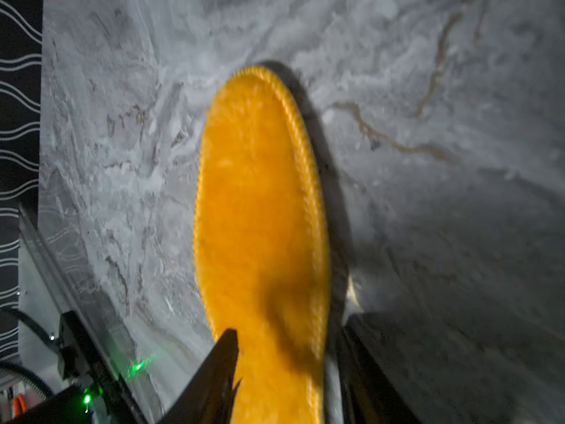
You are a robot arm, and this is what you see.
(1) What's the z-distance of the surface at x=71, y=199 from the camera? [cm]
Solution: 23.9
(2) What depth would a depth sensor at the camera report for the surface at x=507, y=253? [cm]
Solution: 6.3
(3) Camera-to-surface at x=360, y=96 range? [cm]
Solution: 7.9
